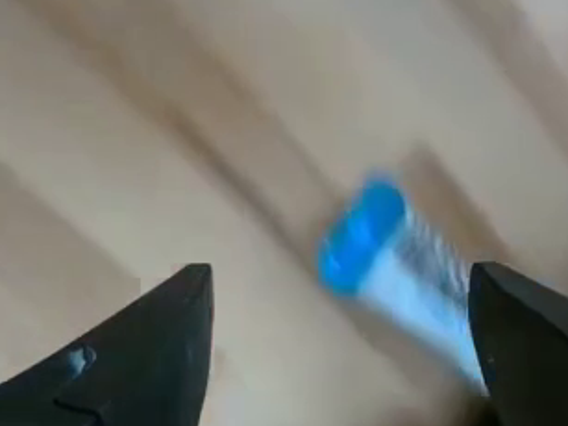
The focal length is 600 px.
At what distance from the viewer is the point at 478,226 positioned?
0.188 m

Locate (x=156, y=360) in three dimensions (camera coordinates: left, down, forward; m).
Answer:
(0.015, 0.018, 0.074)

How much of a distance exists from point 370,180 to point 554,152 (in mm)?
60

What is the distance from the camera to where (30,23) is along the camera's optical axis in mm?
147

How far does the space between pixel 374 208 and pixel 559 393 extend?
0.101 metres

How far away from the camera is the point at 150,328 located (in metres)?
0.079

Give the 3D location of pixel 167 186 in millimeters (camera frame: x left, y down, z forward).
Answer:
(32, -7, 167)

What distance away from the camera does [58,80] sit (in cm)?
15.3

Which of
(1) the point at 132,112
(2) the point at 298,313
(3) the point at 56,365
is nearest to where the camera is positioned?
(3) the point at 56,365

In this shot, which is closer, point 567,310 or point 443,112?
point 567,310

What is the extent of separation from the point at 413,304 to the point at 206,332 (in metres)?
0.097

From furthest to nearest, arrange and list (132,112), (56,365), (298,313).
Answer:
(298,313) > (132,112) > (56,365)

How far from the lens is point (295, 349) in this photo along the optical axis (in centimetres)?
19.2

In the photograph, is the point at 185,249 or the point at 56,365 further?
the point at 185,249

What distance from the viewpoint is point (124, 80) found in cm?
15.6

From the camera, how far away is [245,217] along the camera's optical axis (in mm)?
174

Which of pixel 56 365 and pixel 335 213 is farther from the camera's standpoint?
pixel 335 213

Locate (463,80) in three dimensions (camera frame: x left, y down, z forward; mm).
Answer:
(-52, -38, 171)

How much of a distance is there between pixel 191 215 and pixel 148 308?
86 millimetres

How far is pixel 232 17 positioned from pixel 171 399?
0.106 m

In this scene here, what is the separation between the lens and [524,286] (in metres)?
0.094

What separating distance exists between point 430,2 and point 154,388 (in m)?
0.130

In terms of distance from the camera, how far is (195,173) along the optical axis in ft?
0.549
